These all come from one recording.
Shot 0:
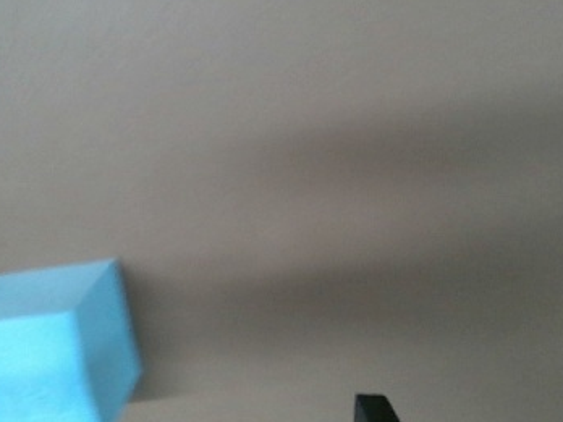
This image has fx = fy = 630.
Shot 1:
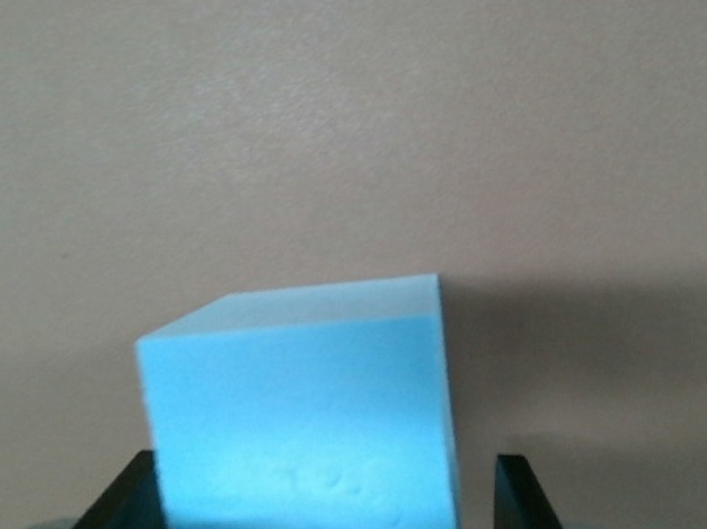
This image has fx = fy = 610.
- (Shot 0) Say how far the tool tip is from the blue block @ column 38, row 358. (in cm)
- 10.1 cm
